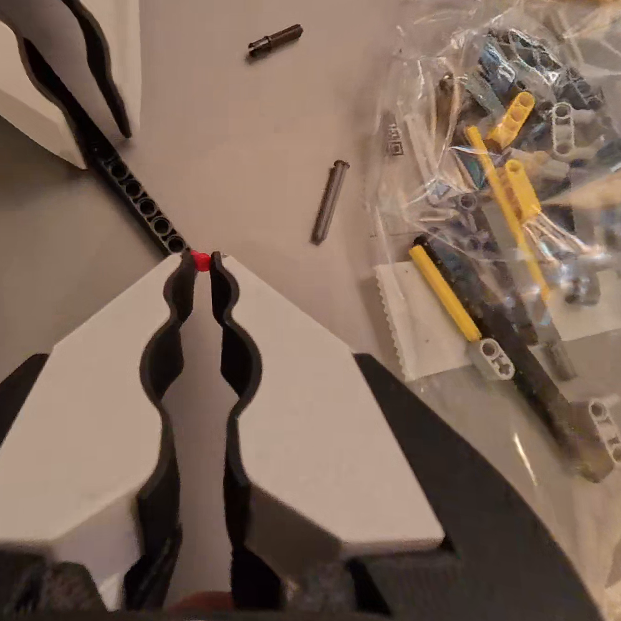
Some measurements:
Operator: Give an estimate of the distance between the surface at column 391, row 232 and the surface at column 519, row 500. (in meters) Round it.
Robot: 0.13 m
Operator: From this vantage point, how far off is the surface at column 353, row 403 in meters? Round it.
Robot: 0.09 m
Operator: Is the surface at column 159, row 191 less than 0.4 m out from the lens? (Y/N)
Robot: Y
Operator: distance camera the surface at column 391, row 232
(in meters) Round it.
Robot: 0.19 m
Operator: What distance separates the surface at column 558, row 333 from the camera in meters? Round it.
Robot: 0.21 m
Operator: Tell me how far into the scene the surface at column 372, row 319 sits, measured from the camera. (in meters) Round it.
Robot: 0.19 m
